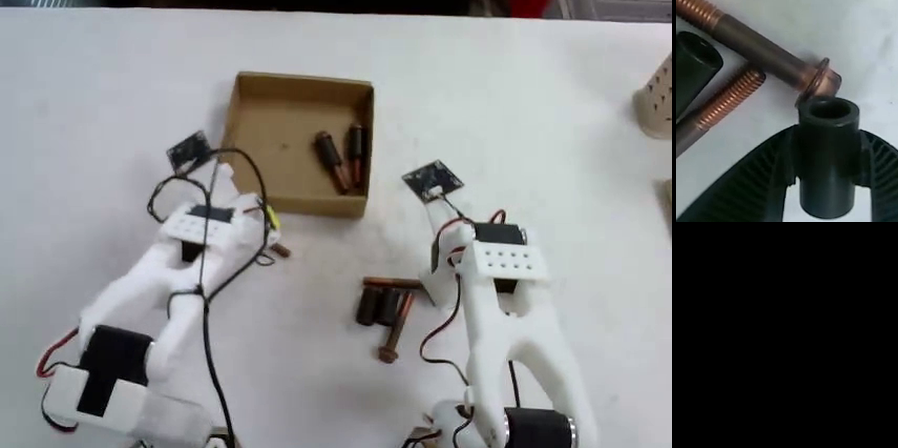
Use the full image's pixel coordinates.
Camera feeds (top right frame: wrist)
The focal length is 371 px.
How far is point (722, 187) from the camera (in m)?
0.10
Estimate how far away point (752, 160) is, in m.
0.11
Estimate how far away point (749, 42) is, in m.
0.12
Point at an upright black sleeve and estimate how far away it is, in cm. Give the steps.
Position in the image: (829, 161)
Opposite edges: (822, 218), (834, 98)
Span in the image = √((834 − 822)² + (218 − 98)²) = 121 px
Real span ≈ 4.0 cm
Distance = focal length × real span ÷ span in the image = 371 × 4.0 ÷ 121 = 12.3 cm
